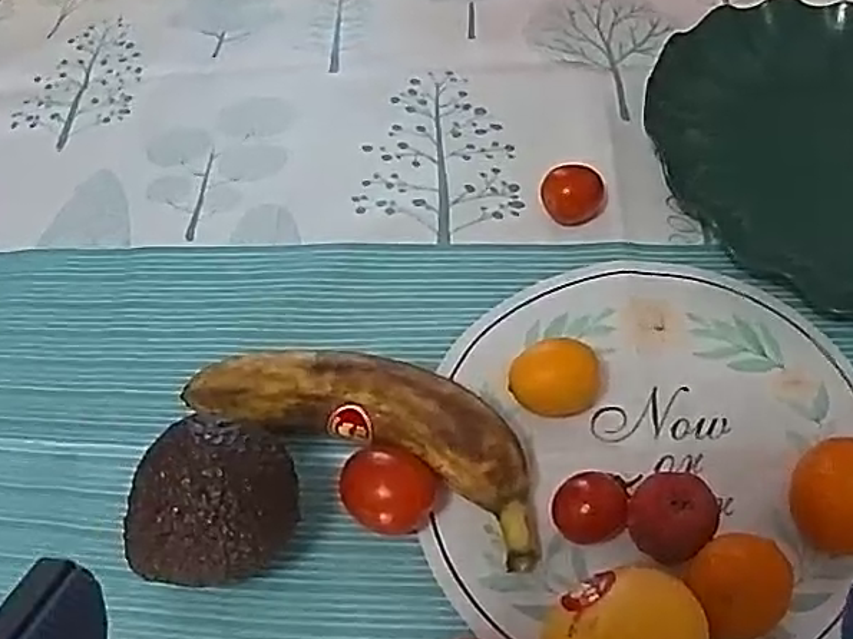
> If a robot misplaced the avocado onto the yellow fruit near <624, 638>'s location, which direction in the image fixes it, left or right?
Left.
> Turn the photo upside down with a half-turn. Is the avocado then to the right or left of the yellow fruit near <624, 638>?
Right.
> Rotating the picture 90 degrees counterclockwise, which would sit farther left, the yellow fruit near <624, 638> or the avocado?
The avocado.
